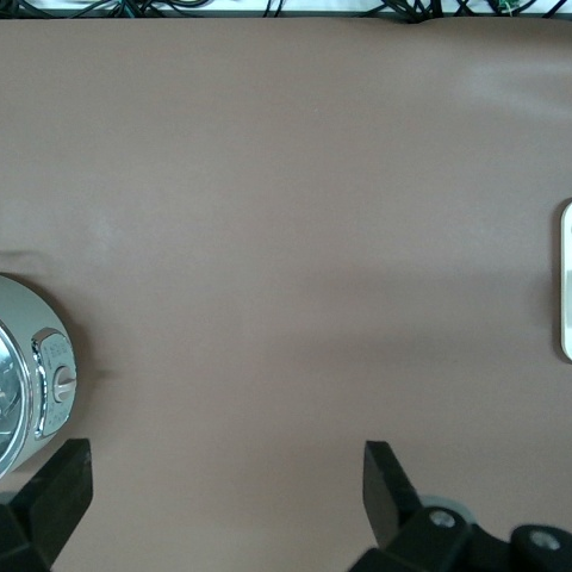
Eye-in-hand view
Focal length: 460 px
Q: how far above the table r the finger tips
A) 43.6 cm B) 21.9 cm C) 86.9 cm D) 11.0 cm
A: A
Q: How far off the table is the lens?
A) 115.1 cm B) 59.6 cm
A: B
